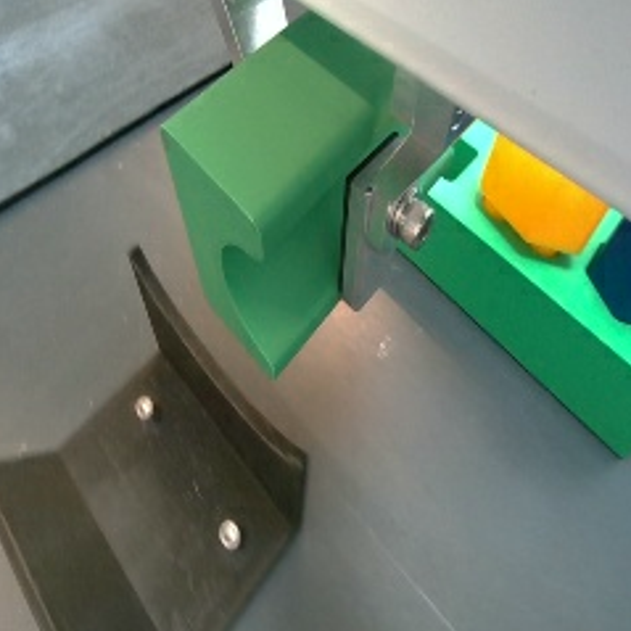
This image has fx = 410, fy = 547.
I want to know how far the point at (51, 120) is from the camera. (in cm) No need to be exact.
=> 32 cm.
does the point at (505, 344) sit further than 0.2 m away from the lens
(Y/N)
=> Y.
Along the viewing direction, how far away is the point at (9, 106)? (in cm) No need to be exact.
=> 31 cm.
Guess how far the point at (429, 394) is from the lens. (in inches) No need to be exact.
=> 10 in.
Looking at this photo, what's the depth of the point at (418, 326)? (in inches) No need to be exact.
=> 11 in.
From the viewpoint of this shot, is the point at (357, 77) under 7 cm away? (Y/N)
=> N.
